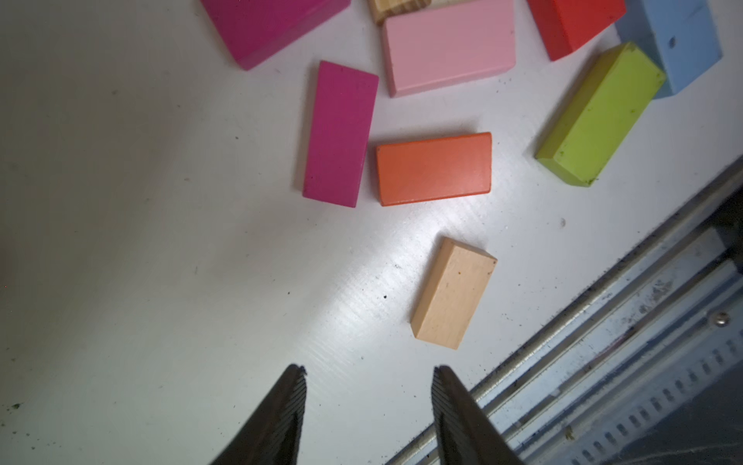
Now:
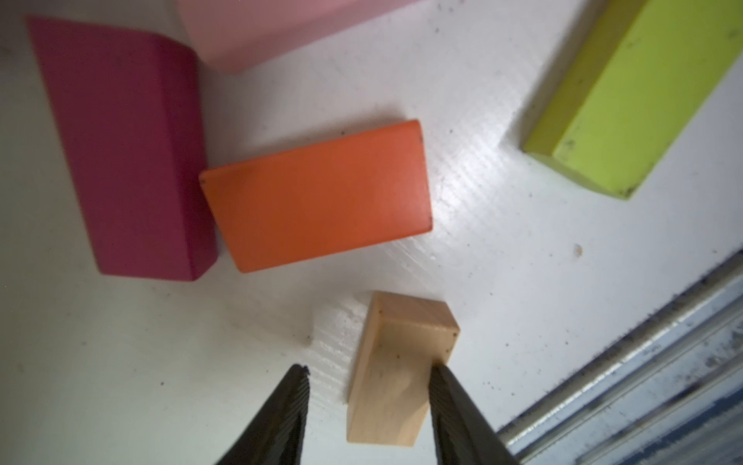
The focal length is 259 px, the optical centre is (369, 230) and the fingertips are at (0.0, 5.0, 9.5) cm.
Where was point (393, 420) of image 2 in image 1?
[448, 323]
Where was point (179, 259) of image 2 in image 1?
[351, 193]
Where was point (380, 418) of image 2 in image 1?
[440, 320]
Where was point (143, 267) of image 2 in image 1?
[329, 195]
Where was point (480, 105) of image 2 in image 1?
[514, 131]
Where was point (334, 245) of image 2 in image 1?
[437, 194]
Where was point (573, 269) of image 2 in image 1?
[559, 234]
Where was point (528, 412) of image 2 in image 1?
[529, 344]
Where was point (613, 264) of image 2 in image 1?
[582, 233]
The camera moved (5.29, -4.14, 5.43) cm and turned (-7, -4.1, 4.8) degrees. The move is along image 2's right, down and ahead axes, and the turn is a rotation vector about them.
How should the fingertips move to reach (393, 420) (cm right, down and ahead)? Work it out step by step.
Match in image 1: (448, 323)
Lens distortion: small
Corrected for the turn = (448, 323) rotated by (7, 4.1, -4.8) degrees = (472, 283)
Parallax in y = 283 - 420 = -137 px
Pixels from centre = 283 - 230 = 53 px
Depth = (focal length × move down - pixels from centre × move ahead) / parallax = (259 × (-4.14) - 53 × 5.43) / (-137) = (-1072.26 - 287.79) / (-137) = -1360.05 / (-137) = 9.9 cm
Right of the camera ≈ 0.9 cm
Down from the camera ≈ 6.8 cm
From the fingertips = (right, down, depth) - fingertips = (0.9, 6.8, 9.9) - (0.0, 5.0, 9.5) = (0.9, 1.8, 0.4) cm
Would the fingertips close on that exact spot? maybe
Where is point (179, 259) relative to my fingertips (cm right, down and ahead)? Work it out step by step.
Match in image 1: (351, 193)
Lens distortion: small
Corrected for the turn = (351, 193) rotated by (7, 4.1, -4.8) degrees = (365, 161)
Parallax in x = 365 - 179 = 186 px
Pixels from centre = 365 - 369 = -4 px
Depth = (focal length × move right - pixels from centre × move ahead) / parallax = (259 × 5.29 - (-4) × 5.43) / 186 = (1370.11 - (-21.72)) / 186 = 1391.83 / 186 = 7.5 cm
Right of the camera = (x - centre x) × depth / focal length = (179 - 369) × 7.5 / 259 = -5.5 cm
Down from the camera = (y - centre y) × depth / focal length = (259 - 230) × 7.5 / 259 = 0.8 cm
From the fingertips = (right, down, depth) - fingertips = (-5.5, 0.8, 7.5) - (0.0, 5.0, 9.5) = (-5.5, -4.2, -2.0) cm
Would the fingertips close on that exact spot? no
